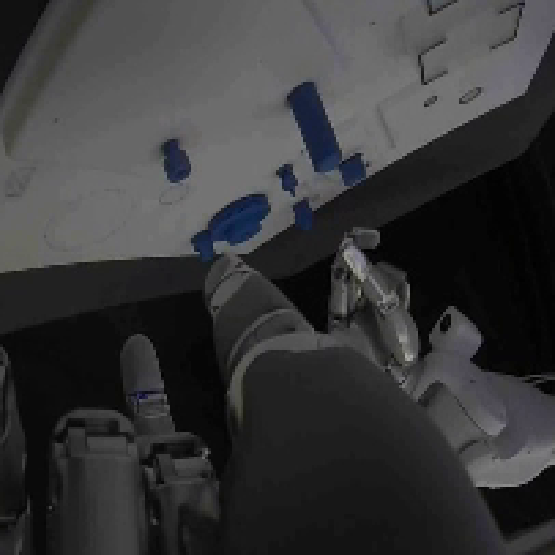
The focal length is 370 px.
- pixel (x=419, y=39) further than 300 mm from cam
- no
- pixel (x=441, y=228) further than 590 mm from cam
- yes
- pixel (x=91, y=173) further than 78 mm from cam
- yes
